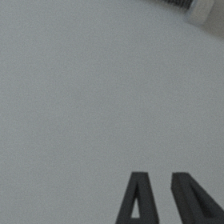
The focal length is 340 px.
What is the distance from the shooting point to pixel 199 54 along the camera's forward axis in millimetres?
218

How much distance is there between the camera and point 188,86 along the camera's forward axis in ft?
0.737

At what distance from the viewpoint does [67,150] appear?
238 mm

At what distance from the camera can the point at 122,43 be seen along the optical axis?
8.50 inches

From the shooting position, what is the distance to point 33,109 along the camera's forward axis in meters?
0.229

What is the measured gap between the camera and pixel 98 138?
0.235m

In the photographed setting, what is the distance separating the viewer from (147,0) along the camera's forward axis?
0.208 m

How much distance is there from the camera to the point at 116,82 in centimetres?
22.3

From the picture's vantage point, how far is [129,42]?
0.216 meters
